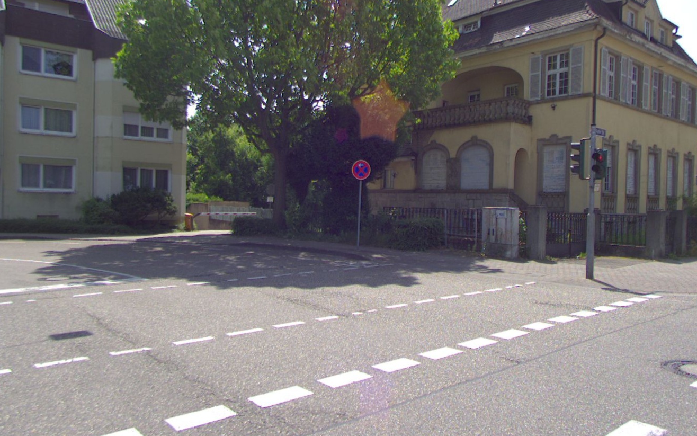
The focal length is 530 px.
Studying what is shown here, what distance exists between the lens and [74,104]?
85.3ft

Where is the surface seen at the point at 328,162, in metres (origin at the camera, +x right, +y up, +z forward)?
(-0.75, 1.98, 19.32)

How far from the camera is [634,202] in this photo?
80.2 ft

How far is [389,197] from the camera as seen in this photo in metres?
28.3

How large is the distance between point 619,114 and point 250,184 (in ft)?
121

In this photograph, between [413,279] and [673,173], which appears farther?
[673,173]

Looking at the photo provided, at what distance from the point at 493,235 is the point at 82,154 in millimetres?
20928

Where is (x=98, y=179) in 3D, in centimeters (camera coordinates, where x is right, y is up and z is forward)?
(-1254, 184, 2605)

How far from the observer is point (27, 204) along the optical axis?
24893mm

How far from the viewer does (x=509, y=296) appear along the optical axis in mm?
9455

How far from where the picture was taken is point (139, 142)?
88.1 feet

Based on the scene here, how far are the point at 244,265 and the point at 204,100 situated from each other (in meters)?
6.72

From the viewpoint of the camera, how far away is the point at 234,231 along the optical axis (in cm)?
2216

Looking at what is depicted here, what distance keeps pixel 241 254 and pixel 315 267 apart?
3.99 metres

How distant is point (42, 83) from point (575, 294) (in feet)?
83.8

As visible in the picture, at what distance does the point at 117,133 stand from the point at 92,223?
5.13 meters

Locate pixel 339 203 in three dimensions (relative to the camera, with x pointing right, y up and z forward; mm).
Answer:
(-360, 542, 20222)

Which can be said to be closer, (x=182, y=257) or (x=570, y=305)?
(x=570, y=305)

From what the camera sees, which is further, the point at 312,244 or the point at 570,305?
the point at 312,244

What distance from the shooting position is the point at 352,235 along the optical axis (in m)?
19.4

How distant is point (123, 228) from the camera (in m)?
23.2

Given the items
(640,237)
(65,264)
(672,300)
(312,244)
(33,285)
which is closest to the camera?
(672,300)

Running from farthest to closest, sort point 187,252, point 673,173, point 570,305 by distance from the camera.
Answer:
point 673,173
point 187,252
point 570,305
